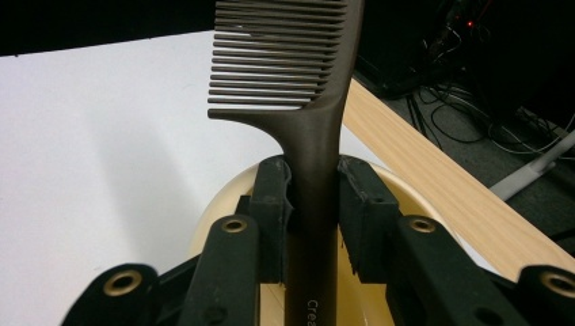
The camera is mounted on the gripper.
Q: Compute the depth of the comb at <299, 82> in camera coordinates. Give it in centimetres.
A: 9.6cm.
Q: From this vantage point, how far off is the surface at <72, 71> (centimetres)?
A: 28.6cm.
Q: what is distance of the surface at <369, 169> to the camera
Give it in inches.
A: 3.6in.
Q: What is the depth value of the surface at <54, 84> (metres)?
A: 0.269m.
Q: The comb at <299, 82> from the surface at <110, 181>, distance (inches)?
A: 7.1in.
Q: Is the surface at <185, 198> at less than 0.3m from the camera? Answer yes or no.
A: Yes.
